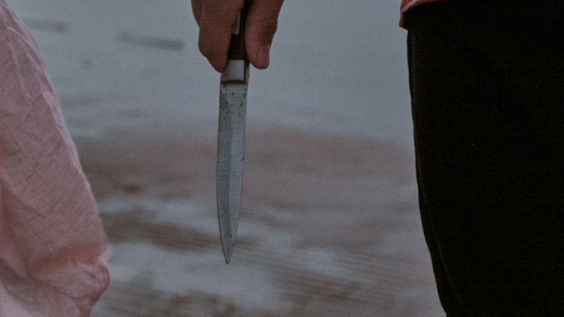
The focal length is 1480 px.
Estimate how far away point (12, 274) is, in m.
1.034
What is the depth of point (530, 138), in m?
0.865
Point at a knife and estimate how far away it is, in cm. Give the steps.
Location: (232, 136)
Edge pixels: (226, 262), (244, 5)
Apparent span = sqrt((244 - 226)**2 + (262 - 5)**2) = 258 px
Real span ~ 18.4 cm
Depth = focal length * real span / apparent span = 1480 * 18.4 / 258 = 105.6 cm
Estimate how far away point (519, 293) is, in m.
0.872
